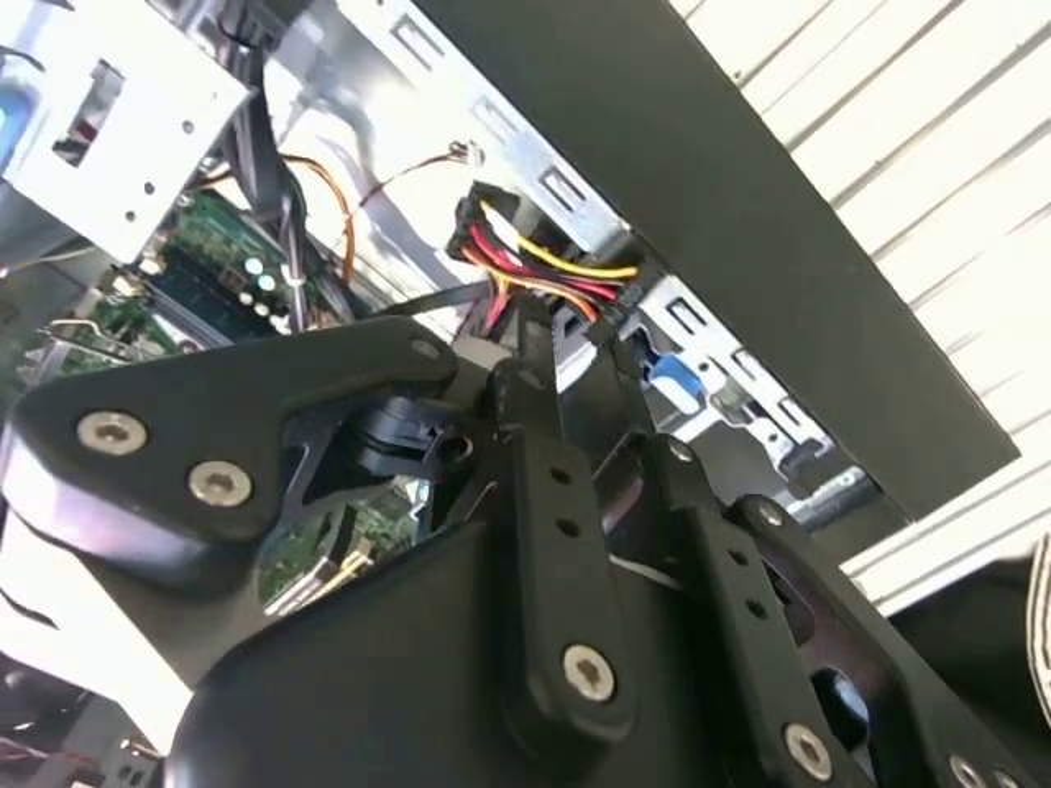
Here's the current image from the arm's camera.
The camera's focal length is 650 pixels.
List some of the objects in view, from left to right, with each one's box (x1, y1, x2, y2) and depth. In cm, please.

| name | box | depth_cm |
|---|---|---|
| green circuit board | [61, 294, 179, 374] | 33.9 |
| green circuit board | [166, 190, 325, 312] | 31.7 |
| green circuit board | [258, 481, 417, 604] | 41.4 |

